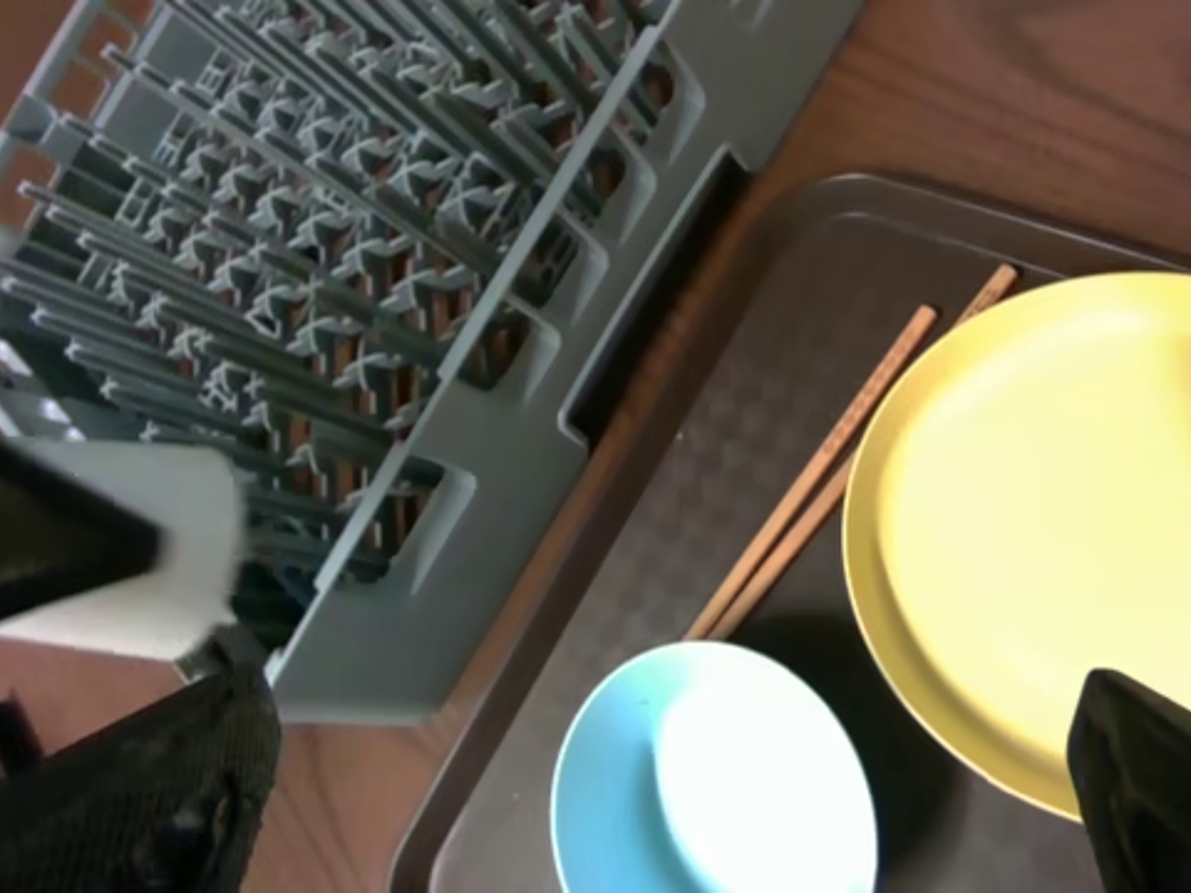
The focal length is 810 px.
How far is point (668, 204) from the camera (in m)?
0.356
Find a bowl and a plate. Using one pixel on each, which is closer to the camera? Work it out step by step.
Bowl: at (710, 785), depth ~ 31.7 cm
Plate: at (1157, 487), depth ~ 27.8 cm
Depths: 27.8 < 31.7
Closer to the camera: plate
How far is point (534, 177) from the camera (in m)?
0.428
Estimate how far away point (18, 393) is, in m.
0.485
